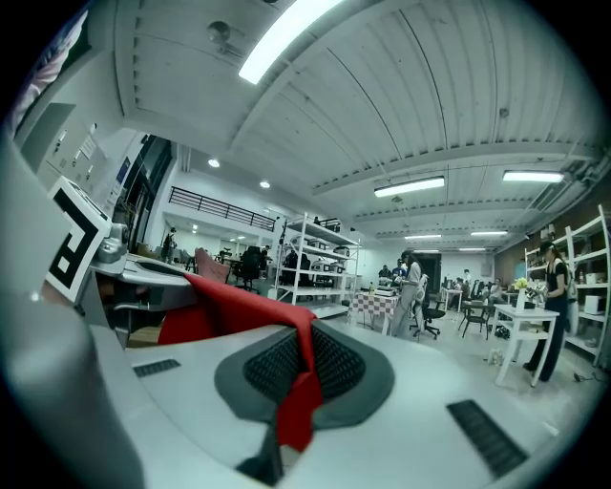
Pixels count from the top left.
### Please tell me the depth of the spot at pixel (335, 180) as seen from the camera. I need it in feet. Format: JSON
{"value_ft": 9.6}

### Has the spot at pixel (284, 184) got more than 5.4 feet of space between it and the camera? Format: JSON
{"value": true}

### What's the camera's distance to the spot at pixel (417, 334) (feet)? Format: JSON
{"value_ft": 7.1}

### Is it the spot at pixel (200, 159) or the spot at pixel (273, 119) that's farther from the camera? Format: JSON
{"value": "spot at pixel (200, 159)"}

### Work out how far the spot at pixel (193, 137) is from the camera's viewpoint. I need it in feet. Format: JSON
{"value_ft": 5.5}

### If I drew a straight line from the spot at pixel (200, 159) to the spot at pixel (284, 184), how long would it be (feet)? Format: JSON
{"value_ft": 17.4}

